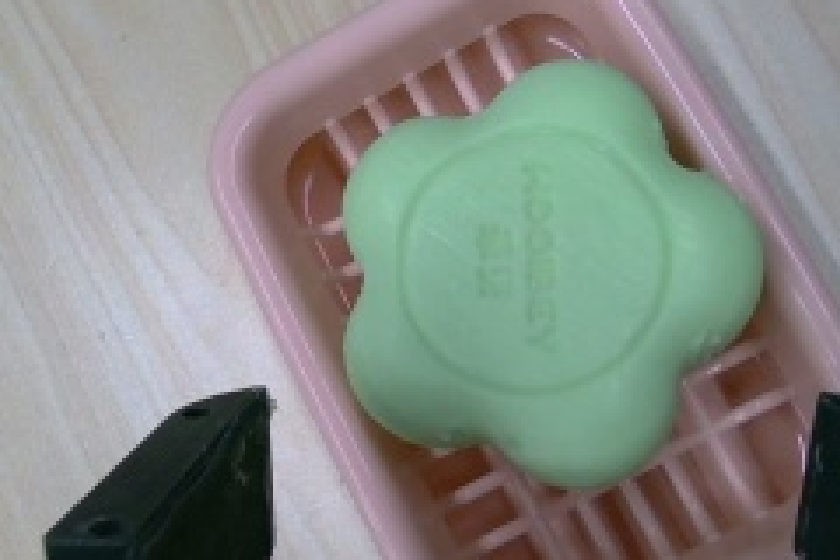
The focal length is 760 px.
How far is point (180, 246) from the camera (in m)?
0.175
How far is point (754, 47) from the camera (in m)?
0.155
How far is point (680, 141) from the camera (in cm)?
13.1
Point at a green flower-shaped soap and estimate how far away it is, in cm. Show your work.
Pixel: (558, 253)
Endpoints: (387, 133), (669, 416)
Size in the image = sqrt((669 - 387)**2 + (416 - 133)**2) = 400 px
Physical size ~ 6.0 cm
Depth = focal length * physical size / size in the image = 760 * 6.0 / 400 = 11.4 cm
